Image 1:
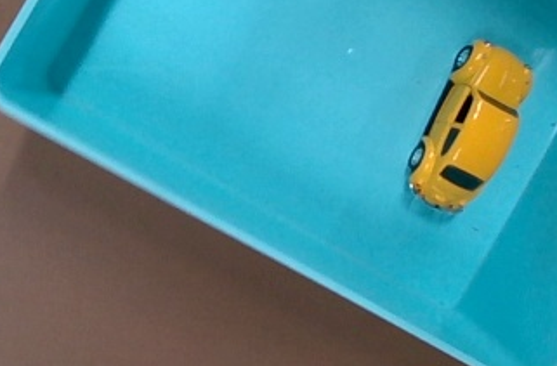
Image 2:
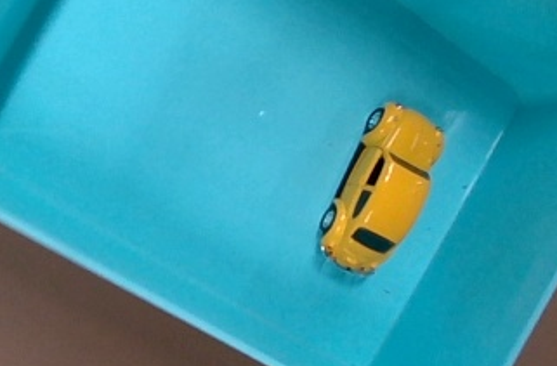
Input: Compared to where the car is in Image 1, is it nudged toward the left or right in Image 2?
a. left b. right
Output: a
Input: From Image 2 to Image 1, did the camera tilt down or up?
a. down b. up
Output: a
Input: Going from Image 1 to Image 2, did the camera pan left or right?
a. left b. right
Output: b
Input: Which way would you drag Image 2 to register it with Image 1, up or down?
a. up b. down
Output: a
